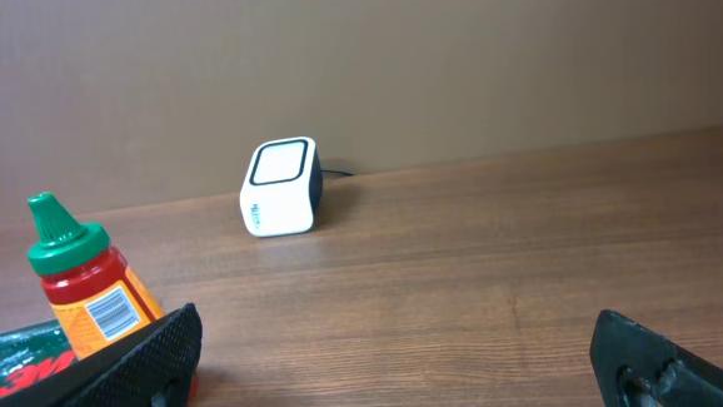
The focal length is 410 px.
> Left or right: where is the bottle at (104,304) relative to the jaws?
left
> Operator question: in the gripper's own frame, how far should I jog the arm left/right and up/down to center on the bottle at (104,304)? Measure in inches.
left by 7.2, down by 4.1
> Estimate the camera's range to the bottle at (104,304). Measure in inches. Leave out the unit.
9.9
